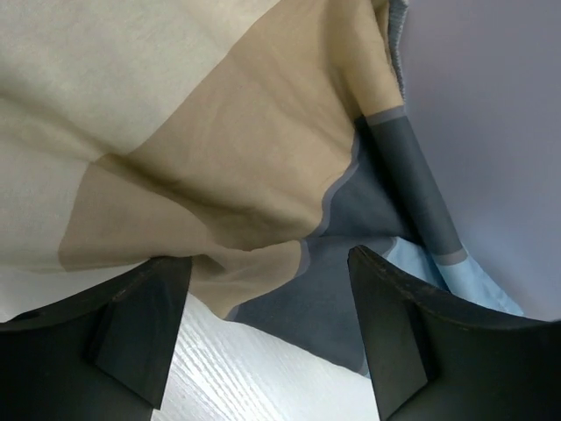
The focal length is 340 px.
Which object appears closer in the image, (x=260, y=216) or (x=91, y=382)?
(x=91, y=382)

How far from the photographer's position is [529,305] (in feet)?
0.944

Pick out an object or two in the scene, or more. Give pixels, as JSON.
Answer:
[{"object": "cloth", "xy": [220, 158]}]

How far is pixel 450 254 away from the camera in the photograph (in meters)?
0.240

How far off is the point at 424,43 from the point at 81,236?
224 mm

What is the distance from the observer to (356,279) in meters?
0.143

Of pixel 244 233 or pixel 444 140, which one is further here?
pixel 444 140

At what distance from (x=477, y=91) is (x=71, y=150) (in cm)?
22.7

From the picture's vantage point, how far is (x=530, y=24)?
175 mm

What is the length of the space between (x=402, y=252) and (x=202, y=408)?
164mm

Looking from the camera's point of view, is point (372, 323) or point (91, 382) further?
point (372, 323)

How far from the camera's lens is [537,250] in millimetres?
250

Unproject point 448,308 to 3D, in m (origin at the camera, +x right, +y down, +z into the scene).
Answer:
(0.039, 0.022, 0.081)

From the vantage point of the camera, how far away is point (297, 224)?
19.5cm

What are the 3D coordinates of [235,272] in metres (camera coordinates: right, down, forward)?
(-0.023, 0.028, 0.166)

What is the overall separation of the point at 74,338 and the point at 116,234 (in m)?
0.069

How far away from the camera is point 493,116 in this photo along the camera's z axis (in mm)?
216

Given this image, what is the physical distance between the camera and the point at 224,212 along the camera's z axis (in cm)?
17.6
